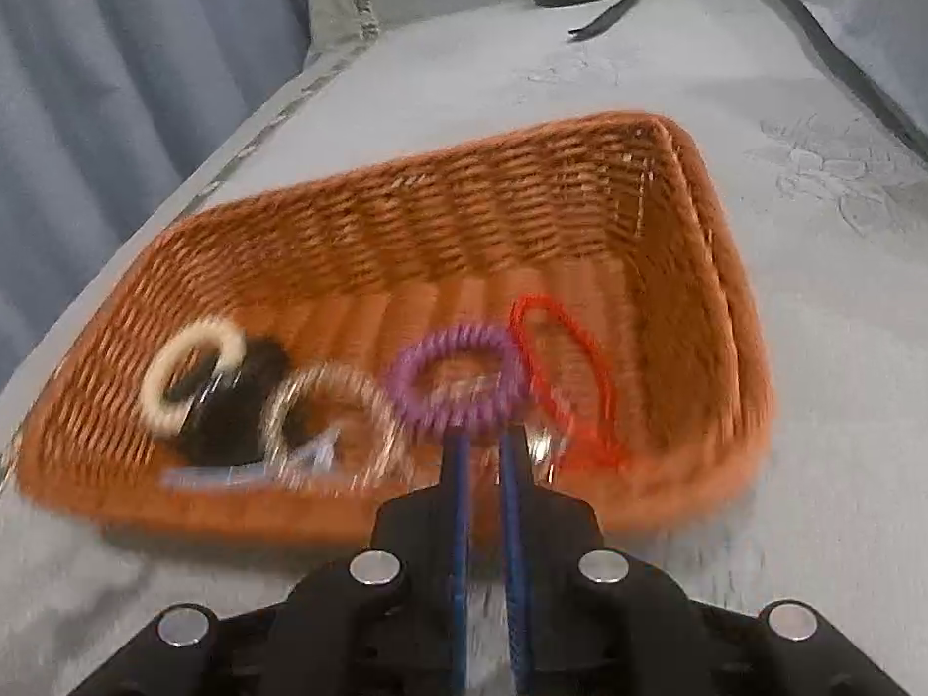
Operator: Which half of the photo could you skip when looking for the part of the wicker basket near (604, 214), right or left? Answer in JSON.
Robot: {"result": "left"}
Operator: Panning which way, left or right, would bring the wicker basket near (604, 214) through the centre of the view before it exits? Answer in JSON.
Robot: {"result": "right"}
